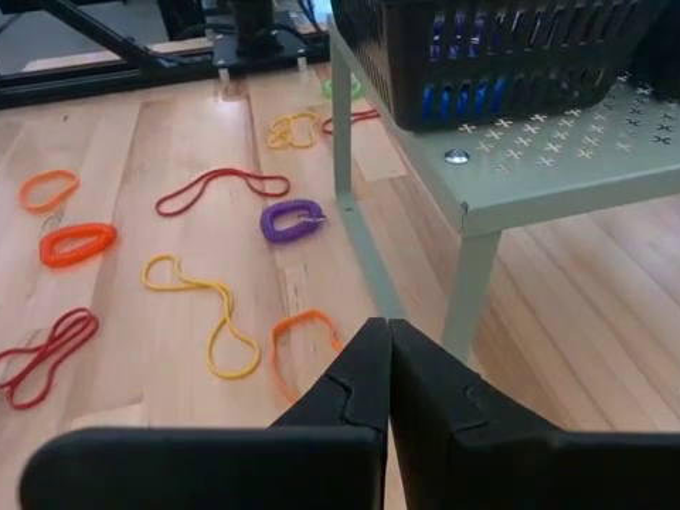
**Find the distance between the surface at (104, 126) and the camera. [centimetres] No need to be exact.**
55 centimetres

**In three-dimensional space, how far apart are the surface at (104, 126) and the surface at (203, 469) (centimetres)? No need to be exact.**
60 centimetres

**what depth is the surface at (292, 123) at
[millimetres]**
520 millimetres

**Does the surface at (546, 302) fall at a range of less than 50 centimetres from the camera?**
yes

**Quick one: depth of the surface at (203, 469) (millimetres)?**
35 millimetres

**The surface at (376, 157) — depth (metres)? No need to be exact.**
0.46 metres

